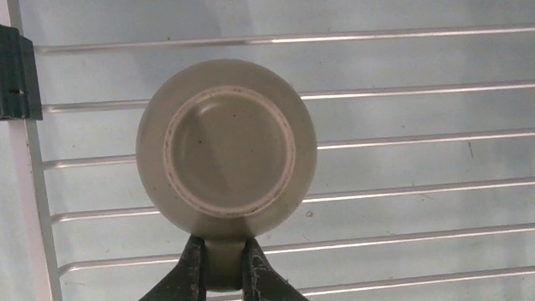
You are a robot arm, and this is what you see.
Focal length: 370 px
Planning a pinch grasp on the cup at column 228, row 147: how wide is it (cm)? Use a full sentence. Measured across, the cup at column 228, row 147 comes to 5.6 cm.
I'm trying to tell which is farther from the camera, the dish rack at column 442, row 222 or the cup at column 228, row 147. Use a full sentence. Of the dish rack at column 442, row 222 and the cup at column 228, row 147, the camera is farther from the dish rack.
